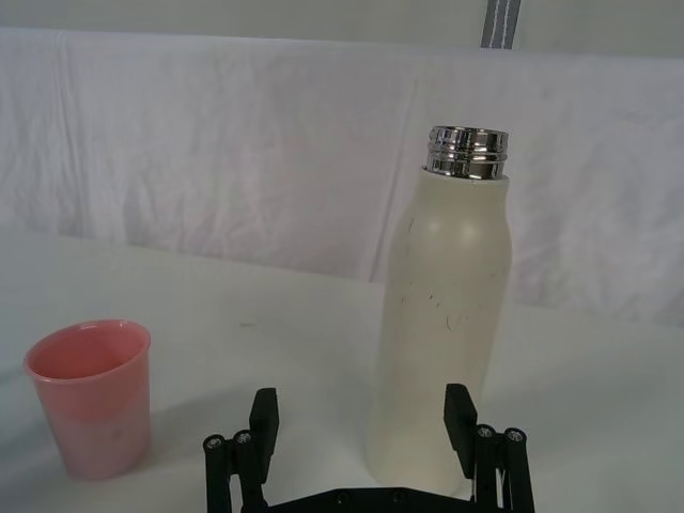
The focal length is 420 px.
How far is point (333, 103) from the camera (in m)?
0.579
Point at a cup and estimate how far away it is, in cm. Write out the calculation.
Location: (105, 424)
Opposite edges: (87, 322), (87, 478)
Size in pixels = 478 - 322 = 156 px
Actual size: about 9.9 cm
Depth = focal length * actual size / size in pixels = 420 * 9.9 / 156 = 26.7 cm
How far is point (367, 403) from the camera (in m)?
0.354
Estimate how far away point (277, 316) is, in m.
0.478
